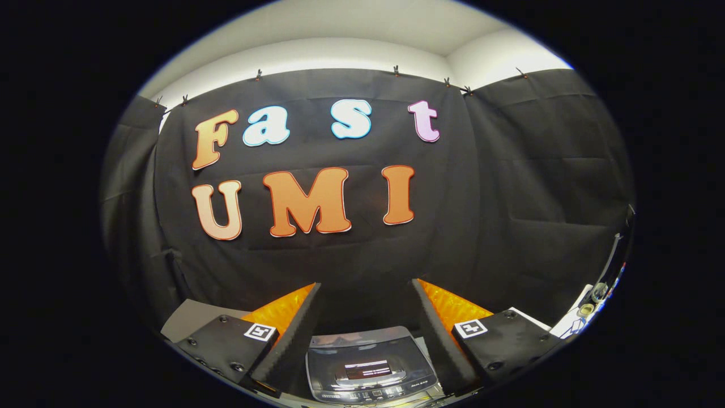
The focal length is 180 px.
Going by depth from the camera, is the spot at pixel (463, 283) the nearer one relative to the spot at pixel (356, 312)? (yes/no)
No.
Is the gap between the camera and the spot at pixel (448, 193) smaller than 74 inches? (yes/no)
Yes.
I need the actual distance from the black cloth wall at pixel (510, 198) to the spot at pixel (356, 312), not the on-screen one. [inches] Roughly is fine.
49 inches.
what's the real distance the spot at pixel (463, 283) to the spot at pixel (448, 193)
[inches] Roughly is fine.
30 inches.
in the picture how much farther away the black cloth wall at pixel (510, 198) is than the spot at pixel (293, 289)
[inches] Roughly is fine.
6 inches.
Tell me the distance between the camera and the spot at pixel (413, 204). [inches] Roughly is fine.
36 inches.
How far away does the spot at pixel (392, 230) sit from the point where this was shot (inches)? Roughly is fine.
35 inches.
